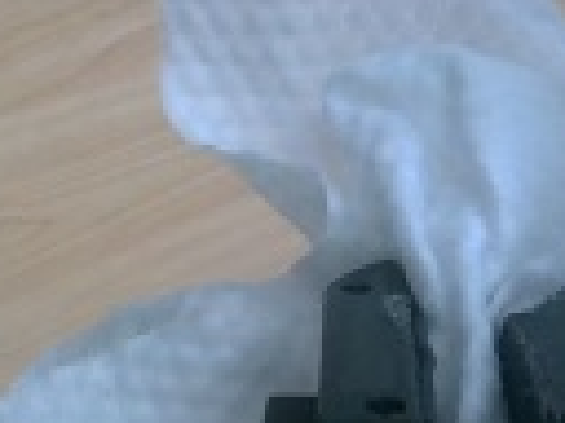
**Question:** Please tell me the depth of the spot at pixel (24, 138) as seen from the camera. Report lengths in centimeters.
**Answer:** 31.2cm

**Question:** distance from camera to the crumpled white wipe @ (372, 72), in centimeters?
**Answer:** 11.3cm

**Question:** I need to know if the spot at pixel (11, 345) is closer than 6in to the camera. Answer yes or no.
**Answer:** no

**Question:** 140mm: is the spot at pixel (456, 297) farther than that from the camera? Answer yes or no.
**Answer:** no

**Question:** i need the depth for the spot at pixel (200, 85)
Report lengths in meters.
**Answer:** 0.130m

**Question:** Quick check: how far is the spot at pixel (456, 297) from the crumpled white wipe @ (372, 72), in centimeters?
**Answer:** 3.1cm

